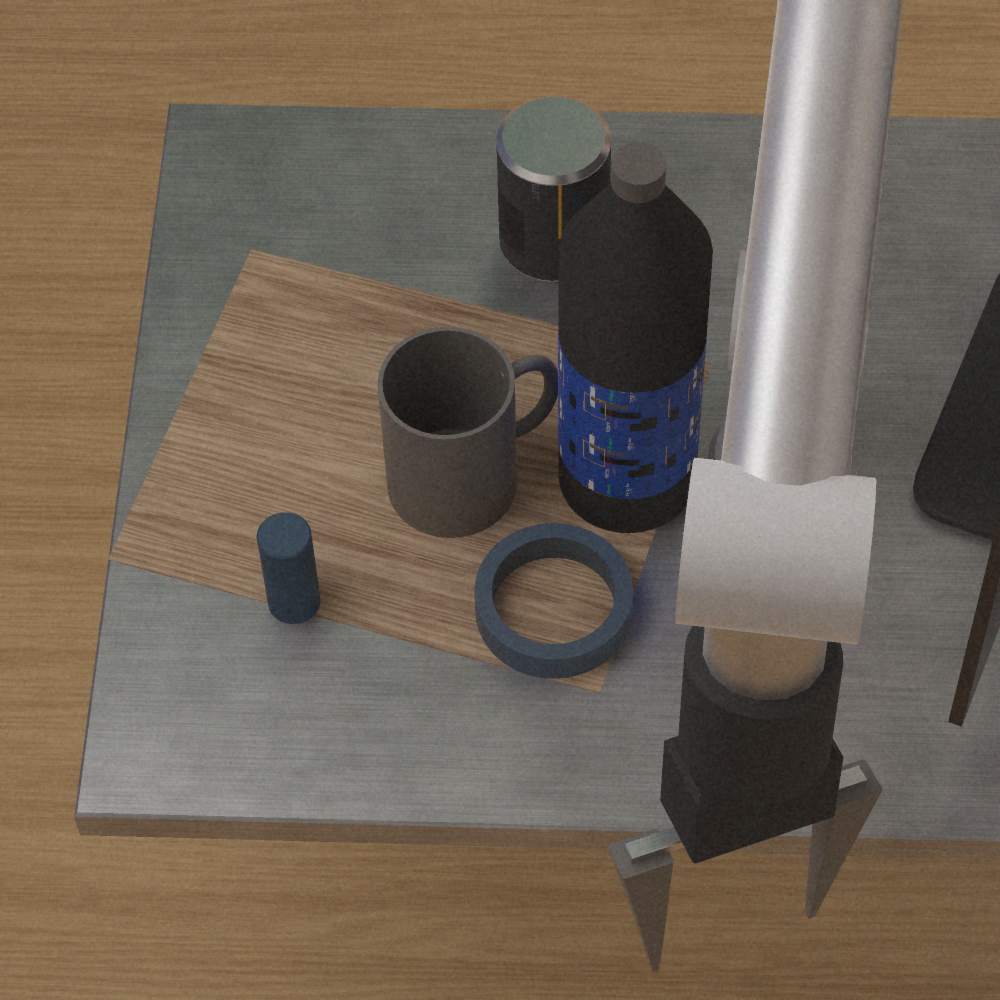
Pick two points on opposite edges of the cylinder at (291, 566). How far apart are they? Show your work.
Real size: about 3.3 cm
Opposite edges: (262, 572), (315, 563)
Size in pixels = sqrt((315 - 262)^2 + (572 - 563)^2) = 54 px
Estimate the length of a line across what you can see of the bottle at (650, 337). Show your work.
Real size: about 8.6 cm
Opposite edges: (558, 337), (706, 337)
Size in pixels = 706 - 558 = 148 px
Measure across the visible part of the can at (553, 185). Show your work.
Real size: about 12.6 cm
Opposite edges: (553, 96), (553, 281)
Size in pixels = 281 - 96 = 185 px
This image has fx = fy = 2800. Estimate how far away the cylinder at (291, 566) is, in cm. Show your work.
Depth = focal length * real size / size in pixels = 2800 * 3.3 / 54 = 171.1 cm
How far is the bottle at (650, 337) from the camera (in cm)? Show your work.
Depth = focal length * real size / size in pixels = 2800 * 8.6 / 148 = 162.7 cm
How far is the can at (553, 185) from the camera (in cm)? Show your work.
Depth = focal length * real size / size in pixels = 2800 * 12.6 / 185 = 190.7 cm
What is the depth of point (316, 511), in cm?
178.2
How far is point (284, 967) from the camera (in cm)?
236.0
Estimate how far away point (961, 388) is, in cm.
181.4
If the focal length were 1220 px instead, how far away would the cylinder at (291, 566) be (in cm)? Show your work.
Depth = focal length * real size / size in pixels = 1220 * 3.3 / 54 = 74.6 cm
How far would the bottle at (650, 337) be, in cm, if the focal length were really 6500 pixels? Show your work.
Depth = focal length * real size / size in pixels = 6500 * 8.6 / 148 = 377.7 cm
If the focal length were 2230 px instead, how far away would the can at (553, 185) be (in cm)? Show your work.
Depth = focal length * real size / size in pixels = 2230 * 12.6 / 185 = 151.9 cm
